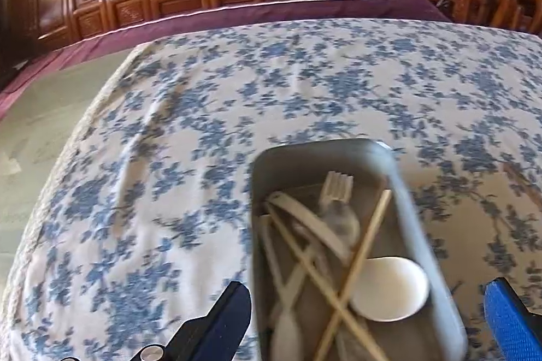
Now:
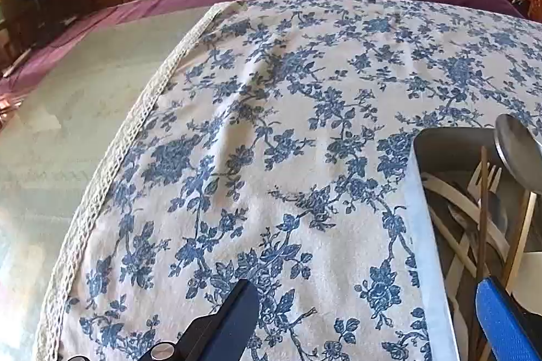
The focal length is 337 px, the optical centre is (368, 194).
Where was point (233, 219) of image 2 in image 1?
[125, 245]
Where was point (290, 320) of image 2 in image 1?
[161, 326]
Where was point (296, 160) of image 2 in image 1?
[177, 189]
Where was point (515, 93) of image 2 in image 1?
[400, 98]
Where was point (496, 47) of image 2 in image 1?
[393, 54]
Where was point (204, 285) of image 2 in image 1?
[103, 300]
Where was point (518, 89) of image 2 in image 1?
[404, 93]
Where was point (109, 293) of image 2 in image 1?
[40, 312]
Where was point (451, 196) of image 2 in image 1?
[295, 209]
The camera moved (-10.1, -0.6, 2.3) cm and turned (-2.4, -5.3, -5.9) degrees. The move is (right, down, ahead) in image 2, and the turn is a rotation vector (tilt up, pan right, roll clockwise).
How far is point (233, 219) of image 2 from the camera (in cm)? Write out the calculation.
Match in image 1: (125, 245)
Lens distortion: too large to triangulate
Depth ≈ 25.7 cm
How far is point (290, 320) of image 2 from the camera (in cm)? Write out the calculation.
Match in image 1: (161, 326)
Lens distortion: too large to triangulate
Depth ≈ 21.1 cm
